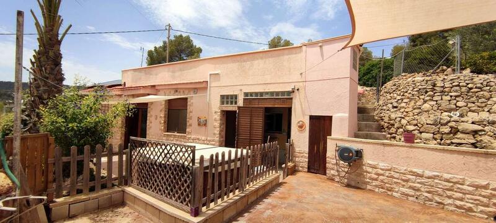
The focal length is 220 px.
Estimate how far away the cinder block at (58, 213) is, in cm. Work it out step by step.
Edges: (50, 212), (68, 212)
Real span: about 34.2 cm
Apparent span = 68 - 50 = 18 px
Distance = focal length * real span / apparent span = 220 * 34.2 / 18 = 418.0 cm
